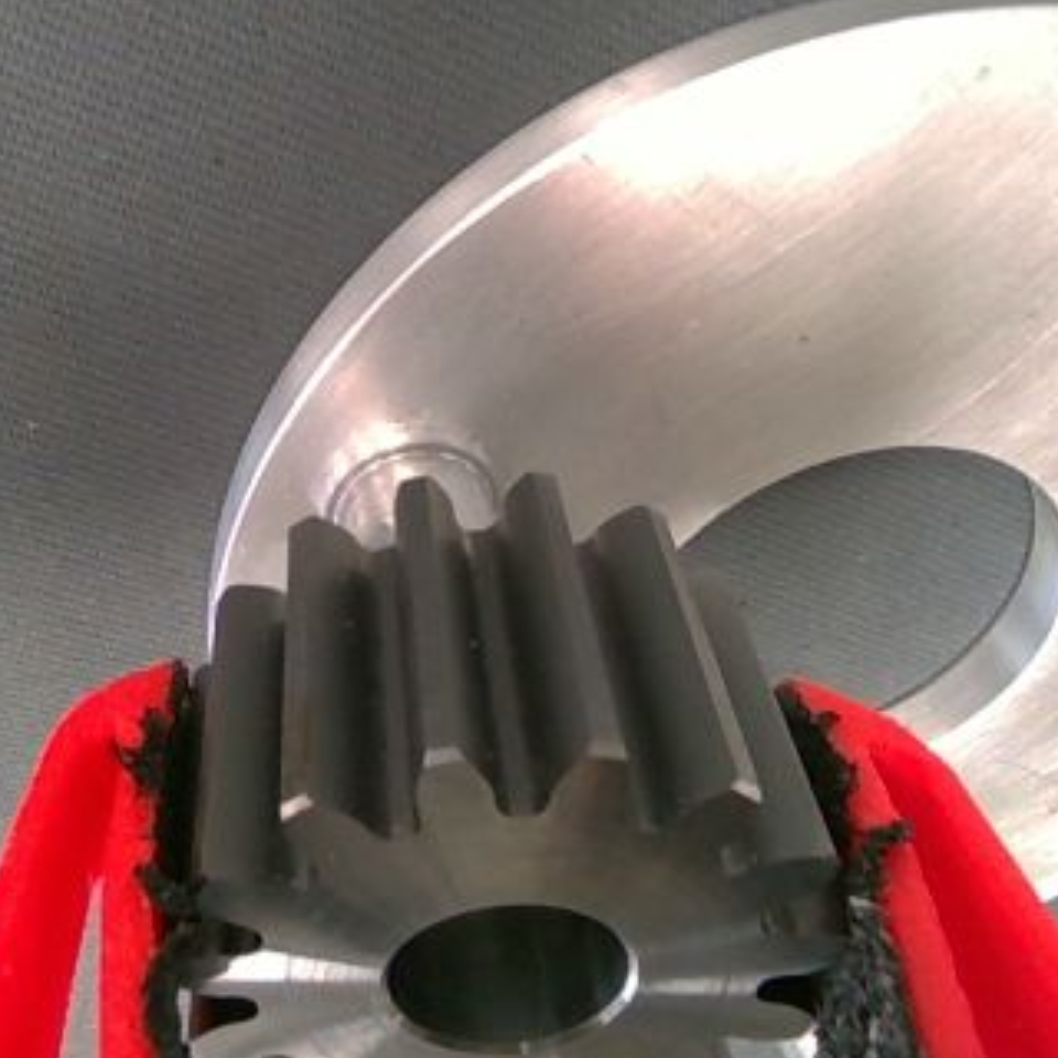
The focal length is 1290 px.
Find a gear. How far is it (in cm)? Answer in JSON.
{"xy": [514, 841], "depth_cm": 7.3}
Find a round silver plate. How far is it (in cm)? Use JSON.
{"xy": [1056, 229], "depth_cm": 11.1}
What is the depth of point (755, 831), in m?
0.07
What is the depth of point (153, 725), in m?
0.08
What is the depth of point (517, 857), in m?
0.07
